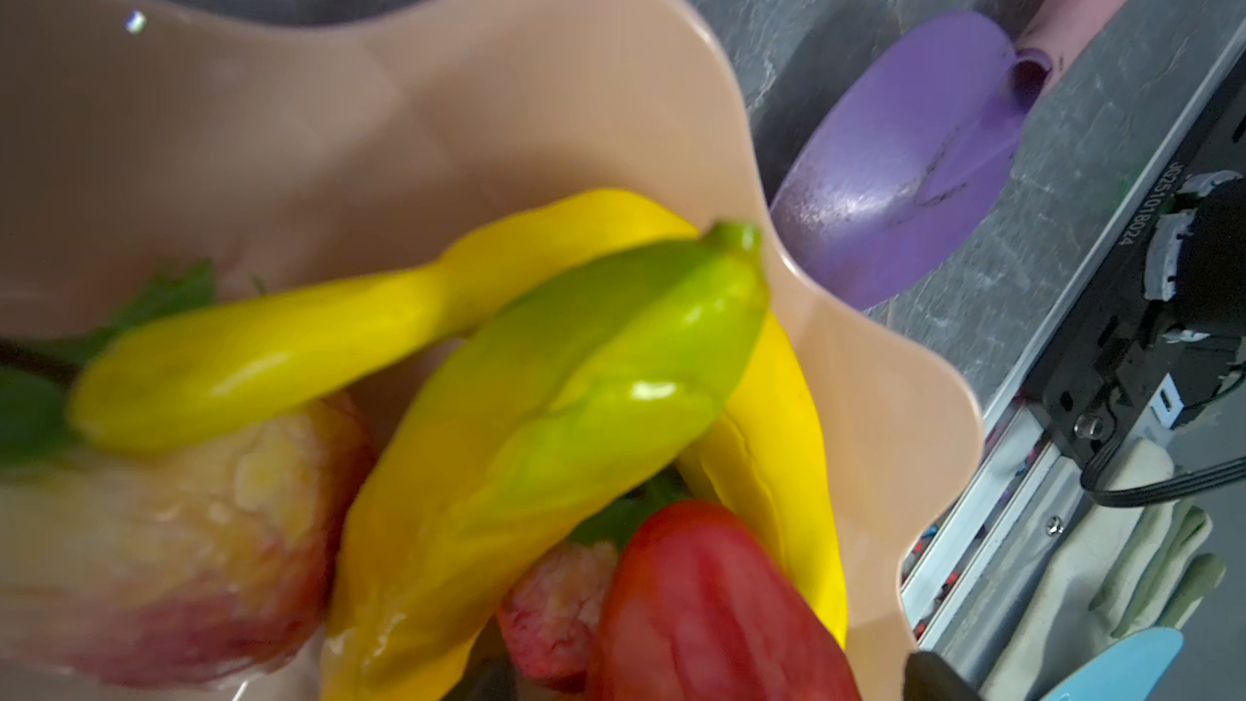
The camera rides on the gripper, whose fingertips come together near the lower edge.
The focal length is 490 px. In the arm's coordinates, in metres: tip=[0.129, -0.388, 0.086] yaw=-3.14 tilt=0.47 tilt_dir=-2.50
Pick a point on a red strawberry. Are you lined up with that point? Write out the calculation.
Red strawberry: at (719, 580)
Where the gripper would land: (694, 685)
Gap right in the image ≈ 0.001 m
Gap up in the image ≈ 0.024 m
Image right, in the arm's axes = (cos(yaw), sin(yaw)) = (cos(-3.14), sin(-3.14)) = (-1.000, -0.002)
Image up, in the arm's axes = (-sin(yaw), cos(yaw)) = (0.002, -1.000)
Move = gap right × image right + gap up × image up = 0.001 × (-1.000, -0.002) + 0.024 × (0.002, -1.000) = (-0.001, -0.024) m
New position = tip + move = (0.129, -0.388) + (-0.001, -0.024) = (0.128, -0.412) m
Length of the move = √((-0.001)² + (-0.024)²) = 0.024 m
Lined up (within 0.02 m)? 0.024 ≥ 0.02, so no
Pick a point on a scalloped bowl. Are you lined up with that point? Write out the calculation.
Scalloped bowl: at (371, 130)
Where the gripper would land: (694, 685)
Gap right in the image ≈ -0.047 m
Gap up in the image ≈ 0.093 m
Image right, in the arm's axes = (cos(yaw), sin(yaw)) = (cos(-3.14), sin(-3.14)) = (-1.000, -0.002)
Image up, in the arm's axes = (-sin(yaw), cos(yaw)) = (0.002, -1.000)
Move = gap right × image right + gap up × image up = -0.047 × (-1.000, -0.002) + 0.093 × (0.002, -1.000) = (0.047, -0.093) m
New position = tip + move = (0.129, -0.388) + (0.047, -0.093) = (0.176, -0.481) m
Length of the move = √(0.047² + (-0.093)²) = 0.104 m
Lined up (within 0.02 m)? 0.104 ≥ 0.02, so no
